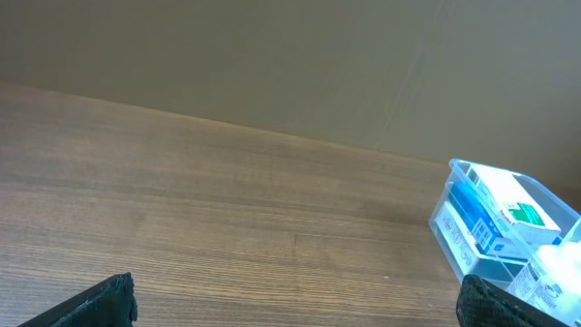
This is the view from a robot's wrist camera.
**What is the depth value of the point at x=381, y=33 in cm?**
About 55.0 cm

**Estimate depth: the point at x=421, y=83. [cm]**
About 59.7 cm

**the depth at the point at x=505, y=186 in cm?**
About 39.3 cm

**Guess how far the point at x=388, y=148 is from the lens. [cm]**
About 65.9 cm

